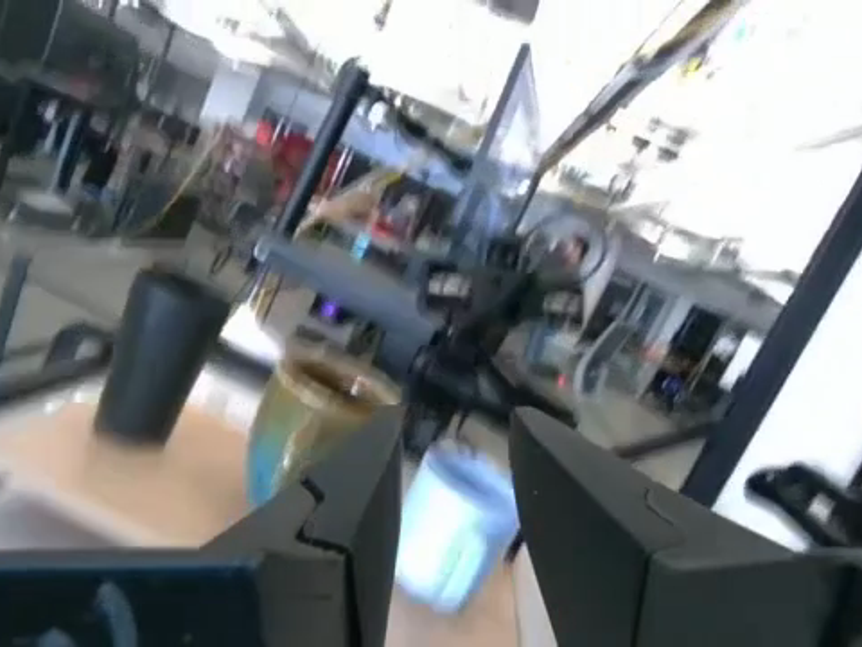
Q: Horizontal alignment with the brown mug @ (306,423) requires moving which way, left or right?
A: Easy: left.
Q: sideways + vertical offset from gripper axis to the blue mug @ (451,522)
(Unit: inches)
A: To line the gripper up with the blue mug @ (451,522) in its own frame, it should move 0.8in to the right and 8.1in down.
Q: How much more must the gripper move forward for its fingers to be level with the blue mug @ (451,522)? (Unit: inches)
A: 9.1in.
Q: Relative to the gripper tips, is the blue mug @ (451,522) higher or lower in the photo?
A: The blue mug @ (451,522) is lower in the photo.
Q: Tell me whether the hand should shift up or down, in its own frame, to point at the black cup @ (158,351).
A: In the gripper's own frame, the vertical direction toward the black cup @ (158,351) is down.
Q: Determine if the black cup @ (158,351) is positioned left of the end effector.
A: Yes.
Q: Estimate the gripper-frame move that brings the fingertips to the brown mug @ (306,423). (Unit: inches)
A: Move the gripper 3.2in to the left, 5.7in down and 10.3in forward.
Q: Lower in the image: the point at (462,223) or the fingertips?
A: In the image, the fingertips appear lower than the point at (462,223).
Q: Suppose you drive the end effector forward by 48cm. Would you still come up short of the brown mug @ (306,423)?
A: No.
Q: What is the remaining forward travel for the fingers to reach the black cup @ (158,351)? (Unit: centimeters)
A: 33.0cm ahead.
